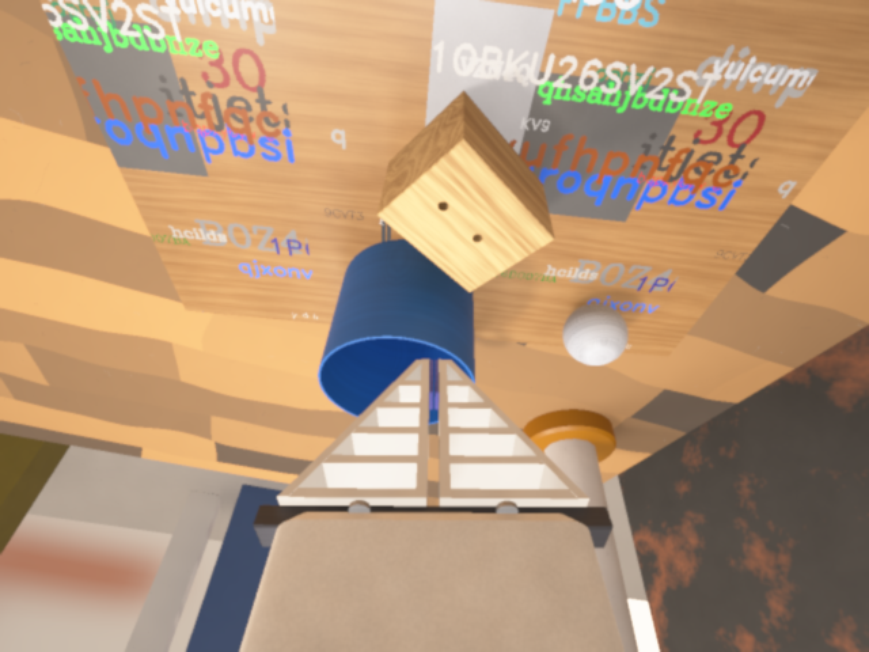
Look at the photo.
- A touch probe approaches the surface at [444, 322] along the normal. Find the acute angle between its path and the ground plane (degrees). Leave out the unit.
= 0
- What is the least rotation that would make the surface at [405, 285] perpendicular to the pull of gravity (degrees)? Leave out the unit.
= 90
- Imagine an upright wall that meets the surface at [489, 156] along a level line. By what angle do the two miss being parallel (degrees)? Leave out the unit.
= 1
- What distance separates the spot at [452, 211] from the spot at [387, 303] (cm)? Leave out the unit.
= 7
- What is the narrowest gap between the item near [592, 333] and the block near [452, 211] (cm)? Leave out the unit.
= 9
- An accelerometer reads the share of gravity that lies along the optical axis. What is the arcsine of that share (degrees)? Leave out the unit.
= 42
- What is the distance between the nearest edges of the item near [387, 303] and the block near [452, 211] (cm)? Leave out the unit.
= 2
